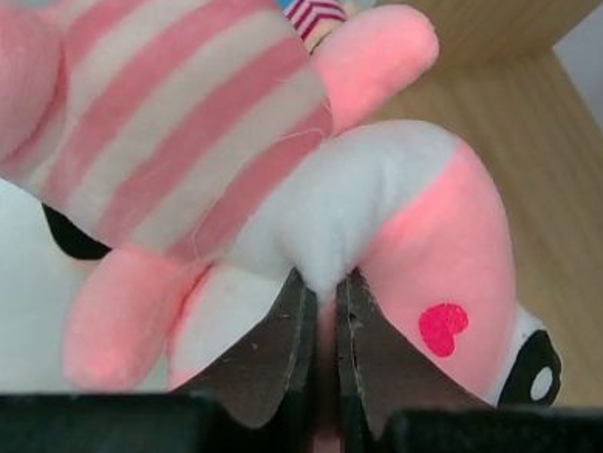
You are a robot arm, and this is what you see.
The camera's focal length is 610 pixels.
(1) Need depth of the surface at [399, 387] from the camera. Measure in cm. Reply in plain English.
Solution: The camera is separated from the surface at [399, 387] by 8.0 cm.
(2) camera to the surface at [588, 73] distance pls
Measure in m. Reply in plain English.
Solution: The depth of the surface at [588, 73] is 0.619 m.
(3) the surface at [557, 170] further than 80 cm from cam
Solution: No.
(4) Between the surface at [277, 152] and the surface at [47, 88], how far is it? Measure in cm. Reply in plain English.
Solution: The distance of the surface at [47, 88] from the surface at [277, 152] is about 5.6 cm.
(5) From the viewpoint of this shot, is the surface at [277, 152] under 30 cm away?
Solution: Yes.
